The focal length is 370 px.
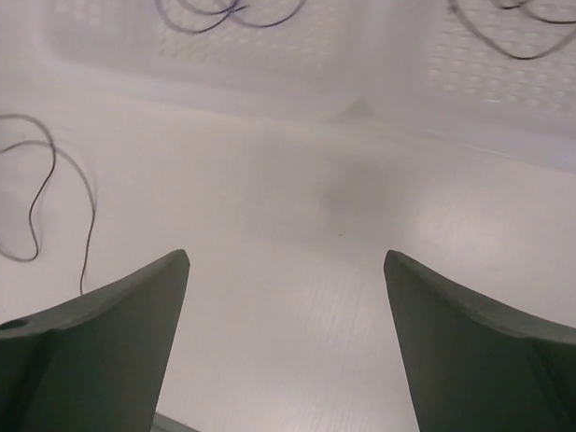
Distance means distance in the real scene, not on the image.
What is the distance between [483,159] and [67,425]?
32.4 centimetres

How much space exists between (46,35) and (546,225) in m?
0.428

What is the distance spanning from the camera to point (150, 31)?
363 millimetres

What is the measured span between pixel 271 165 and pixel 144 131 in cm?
14.5

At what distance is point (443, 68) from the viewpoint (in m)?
0.297

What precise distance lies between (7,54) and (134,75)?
0.175 metres

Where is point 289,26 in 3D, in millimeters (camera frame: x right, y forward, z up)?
(2, 326, 170)

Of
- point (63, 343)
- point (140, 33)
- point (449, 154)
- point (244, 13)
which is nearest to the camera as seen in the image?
point (63, 343)

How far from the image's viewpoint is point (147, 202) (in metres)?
0.391

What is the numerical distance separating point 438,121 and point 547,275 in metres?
0.157

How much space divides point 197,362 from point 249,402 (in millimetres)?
71

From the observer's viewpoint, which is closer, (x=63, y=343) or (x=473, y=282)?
(x=63, y=343)

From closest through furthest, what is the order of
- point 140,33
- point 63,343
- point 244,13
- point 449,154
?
point 63,343, point 449,154, point 244,13, point 140,33

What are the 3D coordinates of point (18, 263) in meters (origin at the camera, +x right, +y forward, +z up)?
(-0.336, 0.447, -0.059)

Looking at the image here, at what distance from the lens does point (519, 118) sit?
291mm

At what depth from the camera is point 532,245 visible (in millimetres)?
301

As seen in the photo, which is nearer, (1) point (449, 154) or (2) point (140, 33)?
(1) point (449, 154)

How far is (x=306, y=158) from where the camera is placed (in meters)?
0.342

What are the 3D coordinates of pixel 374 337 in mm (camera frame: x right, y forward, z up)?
(82, 343, -115)

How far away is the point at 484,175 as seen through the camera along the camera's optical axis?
305mm

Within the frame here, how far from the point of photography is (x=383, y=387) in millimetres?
346

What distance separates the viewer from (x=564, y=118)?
0.928ft
